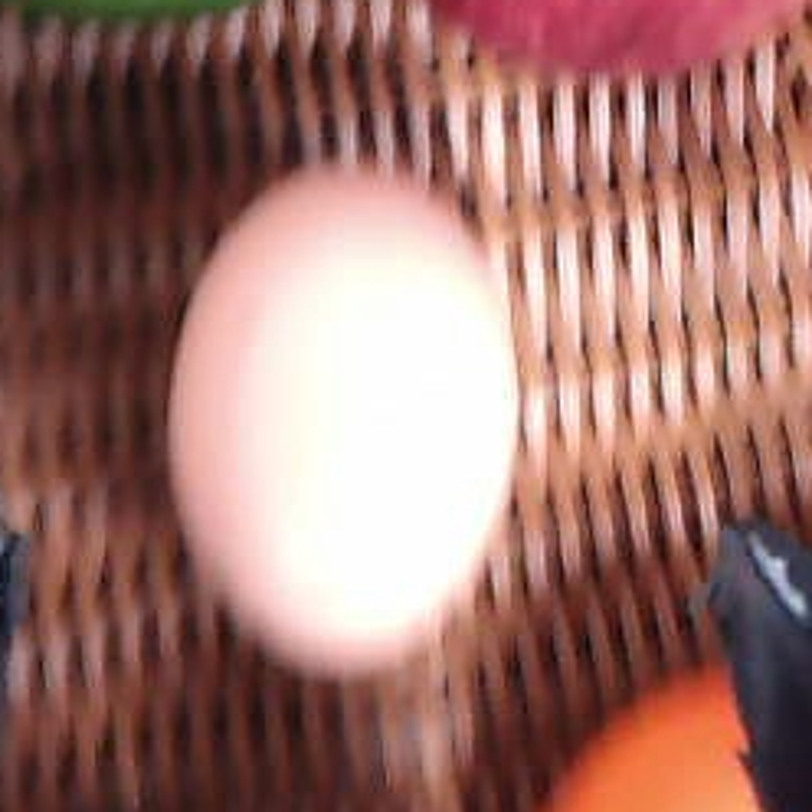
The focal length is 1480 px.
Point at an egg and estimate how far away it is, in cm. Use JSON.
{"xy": [348, 378], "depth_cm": 17.4}
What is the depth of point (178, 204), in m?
0.21
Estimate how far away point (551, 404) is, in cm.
21.8
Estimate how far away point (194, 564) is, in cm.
21.1
